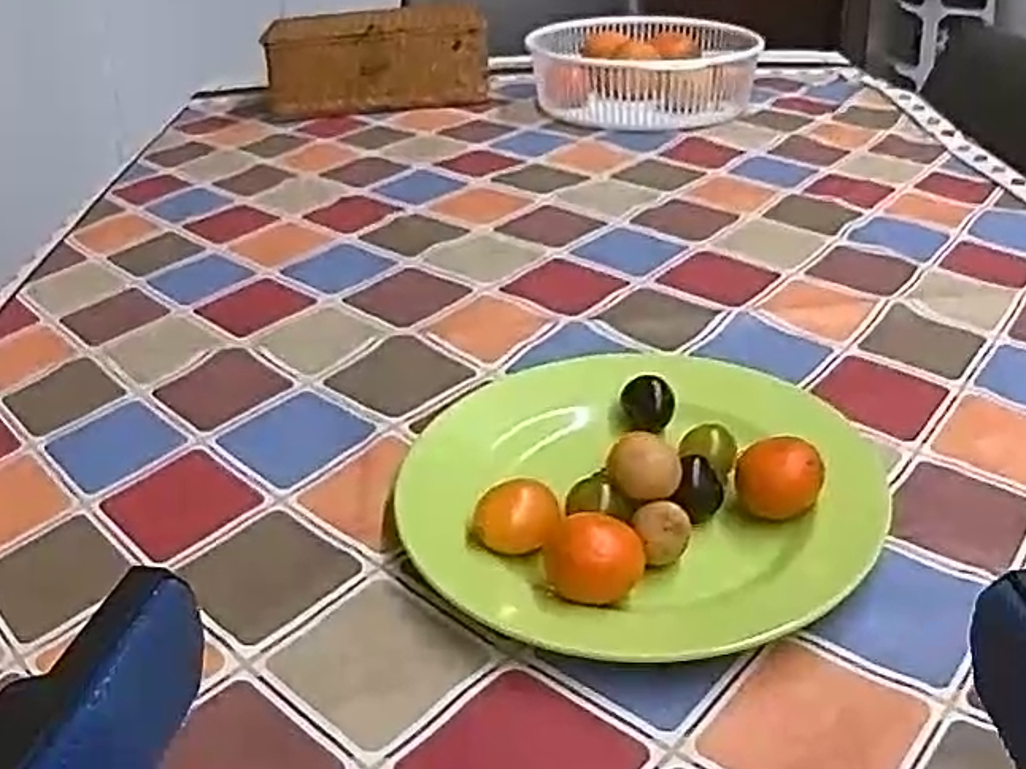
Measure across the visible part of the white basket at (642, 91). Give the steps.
True size ~ 22.9 cm
Edge pixels: (534, 73), (753, 73)
Apparent size = 753 - 534 = 219 px
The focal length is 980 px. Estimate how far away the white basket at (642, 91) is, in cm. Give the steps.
Distance = focal length * true size / apparent size = 980 * 22.9 / 219 = 102.5 cm
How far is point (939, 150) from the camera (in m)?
0.942
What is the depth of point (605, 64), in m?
0.937
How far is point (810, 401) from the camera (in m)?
0.488
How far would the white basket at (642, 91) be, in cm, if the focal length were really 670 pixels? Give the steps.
Distance = focal length * true size / apparent size = 670 * 22.9 / 219 = 70.1 cm
